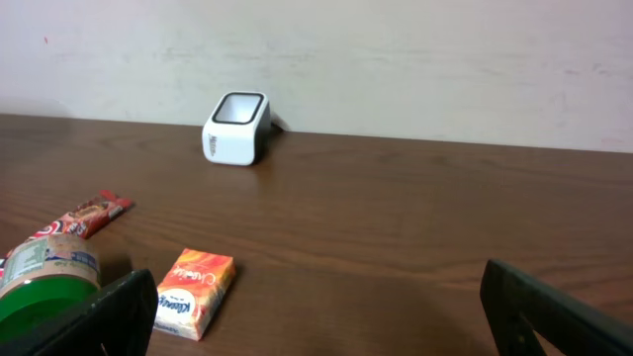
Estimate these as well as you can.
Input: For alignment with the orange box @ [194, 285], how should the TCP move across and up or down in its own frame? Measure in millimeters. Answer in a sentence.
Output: To center the orange box @ [194, 285] on the tool axis, the gripper moves 103mm left and 127mm down.
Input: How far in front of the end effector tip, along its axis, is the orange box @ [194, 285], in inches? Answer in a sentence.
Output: The forward distance from the fingertips along the gripper's pointing direction to the orange box @ [194, 285] is 5.4in.
